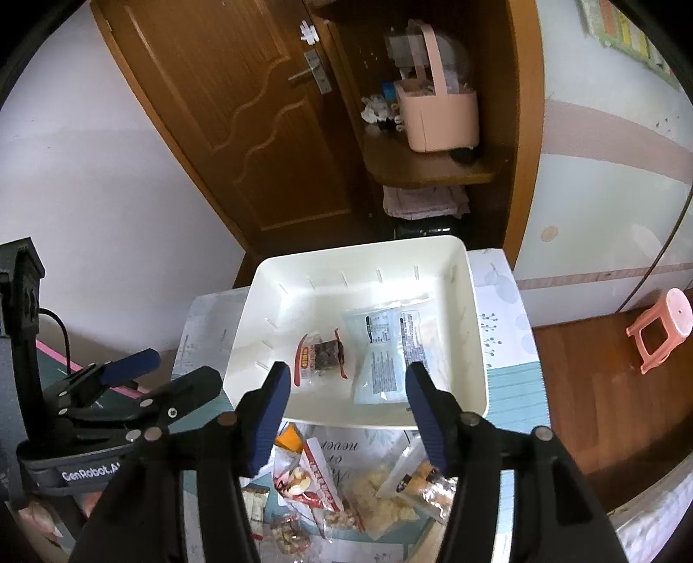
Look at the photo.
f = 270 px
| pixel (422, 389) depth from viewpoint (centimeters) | 9.4 |
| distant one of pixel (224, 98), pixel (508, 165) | pixel (224, 98) |
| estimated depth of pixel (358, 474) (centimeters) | 28.0 |
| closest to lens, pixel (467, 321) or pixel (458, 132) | pixel (467, 321) |
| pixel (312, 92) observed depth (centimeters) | 77.5 |
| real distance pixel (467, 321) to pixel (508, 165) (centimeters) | 32.6 |
